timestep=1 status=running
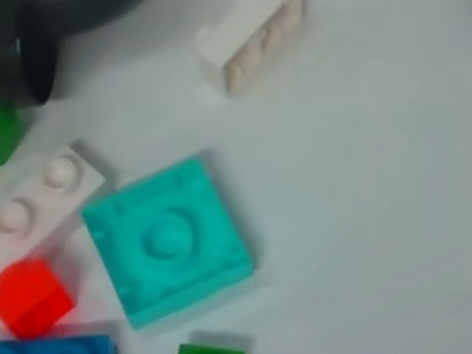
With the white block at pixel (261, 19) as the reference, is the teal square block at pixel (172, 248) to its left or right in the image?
left
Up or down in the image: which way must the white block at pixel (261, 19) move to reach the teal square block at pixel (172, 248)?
down
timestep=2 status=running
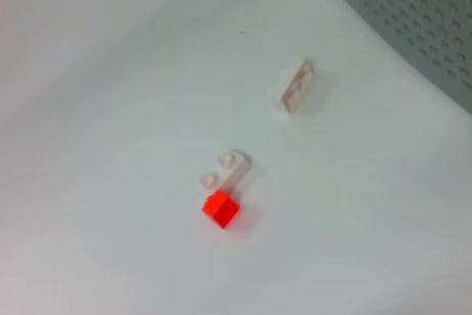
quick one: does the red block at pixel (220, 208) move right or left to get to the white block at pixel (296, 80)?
right
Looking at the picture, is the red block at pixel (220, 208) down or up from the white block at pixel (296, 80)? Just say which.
down
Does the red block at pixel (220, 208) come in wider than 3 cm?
no
